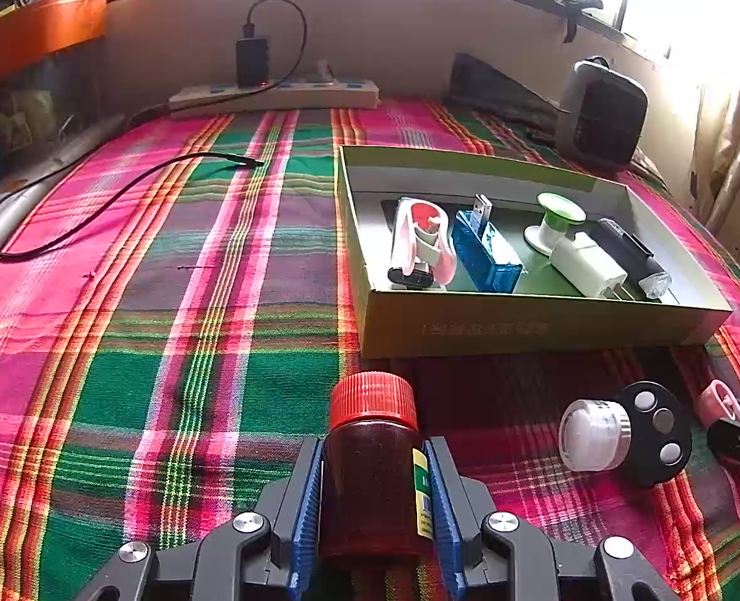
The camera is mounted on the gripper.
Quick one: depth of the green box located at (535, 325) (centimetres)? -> The camera is 15.3 centimetres from the green box located at (535, 325).
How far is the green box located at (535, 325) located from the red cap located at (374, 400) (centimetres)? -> The distance is about 8.3 centimetres.
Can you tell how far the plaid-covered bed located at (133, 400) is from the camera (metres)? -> Its depth is about 0.131 metres.
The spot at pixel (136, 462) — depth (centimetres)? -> 11.2 centimetres.
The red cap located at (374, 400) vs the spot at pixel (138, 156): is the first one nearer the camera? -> yes
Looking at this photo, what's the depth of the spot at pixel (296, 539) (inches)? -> About 2.6 inches.
